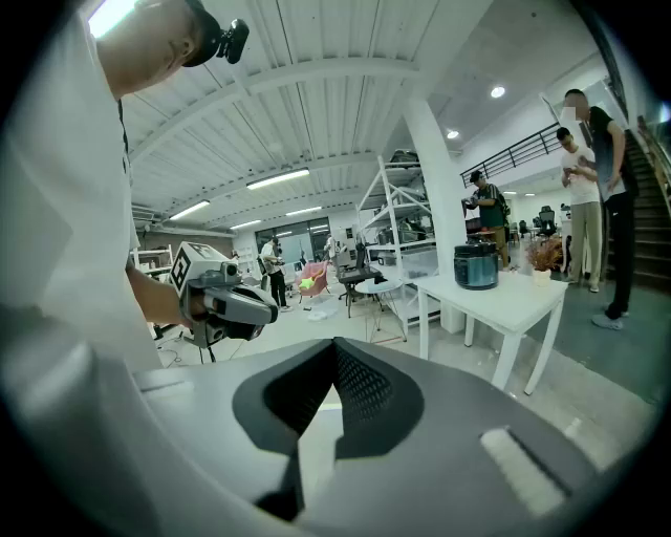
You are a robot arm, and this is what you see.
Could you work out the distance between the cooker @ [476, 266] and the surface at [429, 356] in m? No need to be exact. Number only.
1.0
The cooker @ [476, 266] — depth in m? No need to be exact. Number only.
0.7
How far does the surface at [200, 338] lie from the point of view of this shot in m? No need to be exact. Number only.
0.2
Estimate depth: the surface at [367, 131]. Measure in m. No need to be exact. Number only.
2.1
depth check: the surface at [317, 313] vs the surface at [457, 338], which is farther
surface at [317, 313]
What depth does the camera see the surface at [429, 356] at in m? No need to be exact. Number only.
1.2
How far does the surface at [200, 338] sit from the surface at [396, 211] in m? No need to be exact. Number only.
2.1
